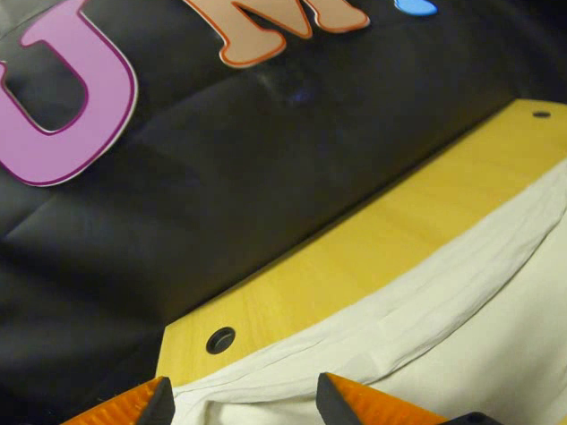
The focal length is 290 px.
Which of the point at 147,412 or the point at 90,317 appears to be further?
the point at 90,317

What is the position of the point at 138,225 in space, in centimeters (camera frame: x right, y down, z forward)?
(-20.9, 1.5, 37.8)

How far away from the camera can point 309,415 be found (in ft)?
0.611

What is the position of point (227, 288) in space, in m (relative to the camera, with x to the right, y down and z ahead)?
(-0.094, 0.147, 0.468)

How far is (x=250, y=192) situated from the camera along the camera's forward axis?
1.389 feet

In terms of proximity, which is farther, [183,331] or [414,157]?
[414,157]

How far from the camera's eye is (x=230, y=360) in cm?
32.0

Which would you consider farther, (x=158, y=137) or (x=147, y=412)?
(x=158, y=137)

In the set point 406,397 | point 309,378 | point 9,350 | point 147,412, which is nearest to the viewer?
point 147,412

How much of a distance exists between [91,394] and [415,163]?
811 mm

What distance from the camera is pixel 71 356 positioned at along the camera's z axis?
340mm

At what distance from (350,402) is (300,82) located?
439 millimetres

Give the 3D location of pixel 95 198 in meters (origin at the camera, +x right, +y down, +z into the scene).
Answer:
(-0.261, -0.033, 0.342)

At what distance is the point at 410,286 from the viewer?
10.78 inches

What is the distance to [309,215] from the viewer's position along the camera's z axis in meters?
0.470

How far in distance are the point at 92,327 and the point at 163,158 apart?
0.345m

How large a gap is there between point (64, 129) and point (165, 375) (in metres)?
0.442

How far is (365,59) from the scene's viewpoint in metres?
0.428

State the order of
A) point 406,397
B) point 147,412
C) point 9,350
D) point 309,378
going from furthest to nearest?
point 9,350
point 309,378
point 406,397
point 147,412

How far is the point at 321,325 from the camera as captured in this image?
28.6 cm

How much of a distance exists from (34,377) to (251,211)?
537 millimetres

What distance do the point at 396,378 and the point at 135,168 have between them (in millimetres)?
405

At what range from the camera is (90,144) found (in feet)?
1.034
